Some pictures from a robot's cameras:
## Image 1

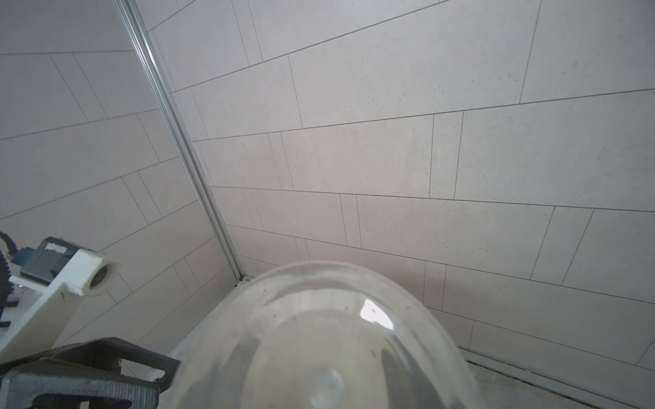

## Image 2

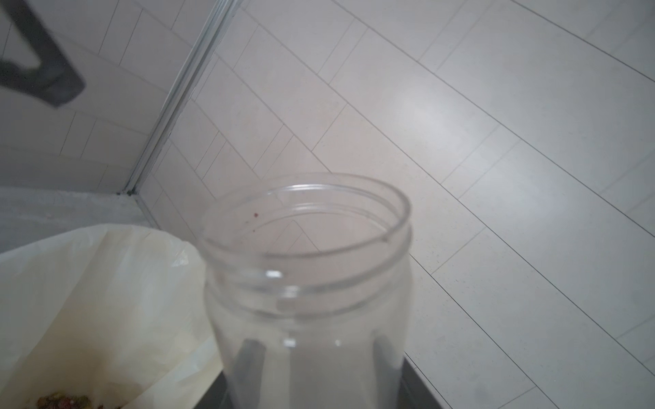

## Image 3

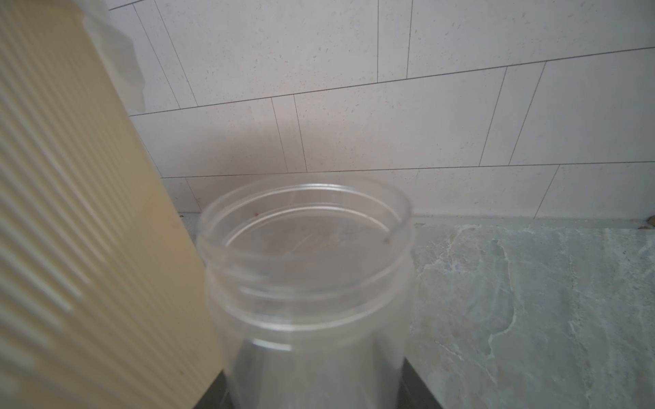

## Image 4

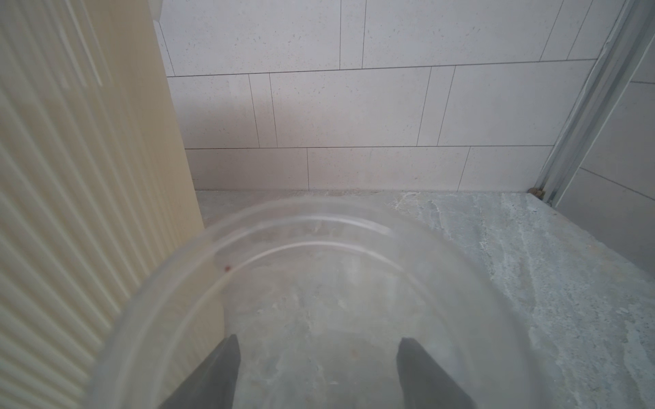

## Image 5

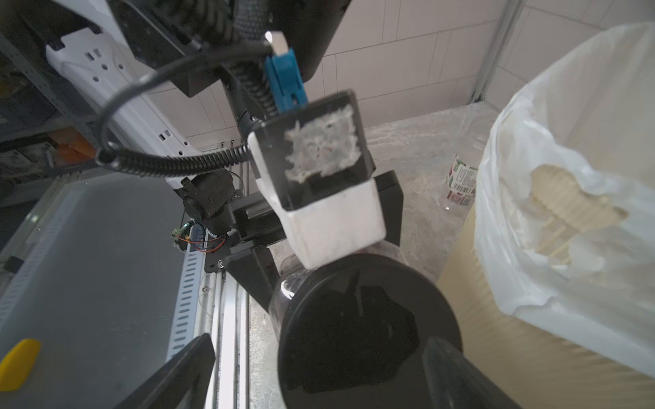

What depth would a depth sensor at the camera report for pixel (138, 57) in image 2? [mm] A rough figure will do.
524

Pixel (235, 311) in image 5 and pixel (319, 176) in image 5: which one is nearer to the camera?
pixel (319, 176) in image 5

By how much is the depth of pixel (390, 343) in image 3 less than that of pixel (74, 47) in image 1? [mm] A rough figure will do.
233

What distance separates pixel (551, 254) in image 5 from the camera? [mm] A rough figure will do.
118

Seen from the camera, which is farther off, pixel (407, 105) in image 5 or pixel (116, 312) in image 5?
pixel (407, 105) in image 5

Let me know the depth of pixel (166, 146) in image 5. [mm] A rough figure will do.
340

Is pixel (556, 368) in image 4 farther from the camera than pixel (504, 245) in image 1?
No

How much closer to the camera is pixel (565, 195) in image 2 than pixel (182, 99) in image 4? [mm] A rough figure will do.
76

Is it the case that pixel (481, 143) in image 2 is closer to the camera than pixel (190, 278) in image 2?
No

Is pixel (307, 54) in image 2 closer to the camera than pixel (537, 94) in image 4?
No

